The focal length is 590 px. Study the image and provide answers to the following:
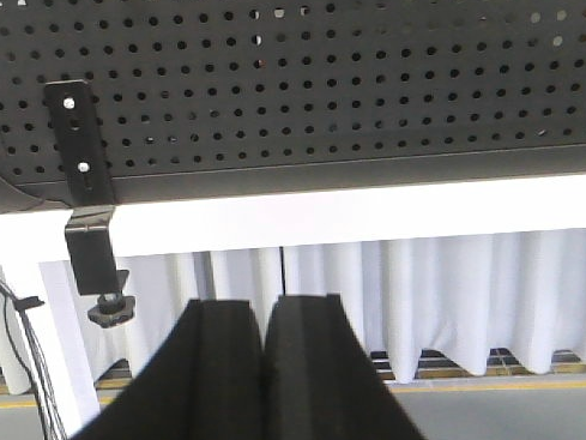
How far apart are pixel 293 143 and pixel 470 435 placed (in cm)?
110.3

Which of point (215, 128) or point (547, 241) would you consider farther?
point (547, 241)

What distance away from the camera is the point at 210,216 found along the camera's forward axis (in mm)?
420

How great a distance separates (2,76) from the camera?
0.377 m

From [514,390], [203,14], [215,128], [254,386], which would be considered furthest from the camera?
[514,390]

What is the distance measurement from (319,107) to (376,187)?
0.076m

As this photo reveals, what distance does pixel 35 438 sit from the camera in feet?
4.346

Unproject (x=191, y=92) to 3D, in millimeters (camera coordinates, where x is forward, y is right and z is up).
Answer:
(391, -69, 86)

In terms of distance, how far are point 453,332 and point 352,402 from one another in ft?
4.607

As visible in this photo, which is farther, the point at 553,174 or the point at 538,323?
the point at 538,323

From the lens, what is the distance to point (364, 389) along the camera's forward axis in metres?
0.087

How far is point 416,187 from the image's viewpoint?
0.429 m

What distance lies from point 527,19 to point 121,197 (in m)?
0.297

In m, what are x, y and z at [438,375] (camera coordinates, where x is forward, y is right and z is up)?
(1.429, 0.338, -0.364)

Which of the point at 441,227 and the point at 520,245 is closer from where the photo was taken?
the point at 441,227

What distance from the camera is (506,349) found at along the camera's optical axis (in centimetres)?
148.3

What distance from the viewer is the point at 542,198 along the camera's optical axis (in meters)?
0.422

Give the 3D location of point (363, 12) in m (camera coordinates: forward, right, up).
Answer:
(0.366, 0.044, 0.130)

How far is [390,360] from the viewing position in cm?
143.1

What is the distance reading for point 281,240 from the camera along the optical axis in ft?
1.343

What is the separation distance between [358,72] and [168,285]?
1.031 meters

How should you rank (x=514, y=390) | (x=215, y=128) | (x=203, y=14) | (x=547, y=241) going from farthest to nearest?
(x=514, y=390) > (x=547, y=241) > (x=215, y=128) > (x=203, y=14)

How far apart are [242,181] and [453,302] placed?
1.061 m
